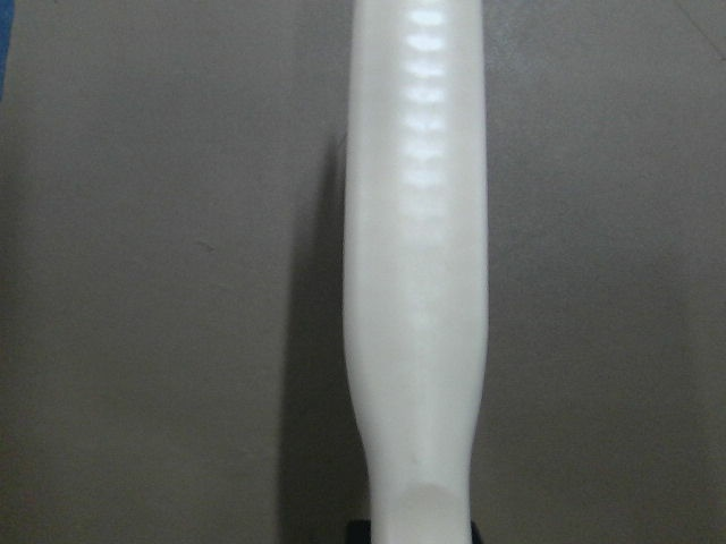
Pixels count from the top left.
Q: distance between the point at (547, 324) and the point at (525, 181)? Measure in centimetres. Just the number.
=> 6.8
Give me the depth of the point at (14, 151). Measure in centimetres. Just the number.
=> 24.6
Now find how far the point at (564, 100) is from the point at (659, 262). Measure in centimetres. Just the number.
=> 8.9
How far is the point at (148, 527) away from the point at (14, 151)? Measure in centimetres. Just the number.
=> 18.3
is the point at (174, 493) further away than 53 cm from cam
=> No.
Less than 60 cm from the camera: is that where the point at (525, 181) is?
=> Yes.
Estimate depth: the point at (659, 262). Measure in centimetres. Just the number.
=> 24.5
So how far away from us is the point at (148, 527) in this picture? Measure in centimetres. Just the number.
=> 22.7
